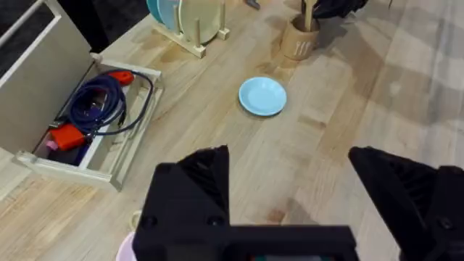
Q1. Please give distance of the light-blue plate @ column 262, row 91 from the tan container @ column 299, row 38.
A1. 117 mm

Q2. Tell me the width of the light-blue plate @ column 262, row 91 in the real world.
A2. 78 mm

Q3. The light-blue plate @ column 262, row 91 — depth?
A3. 448 mm

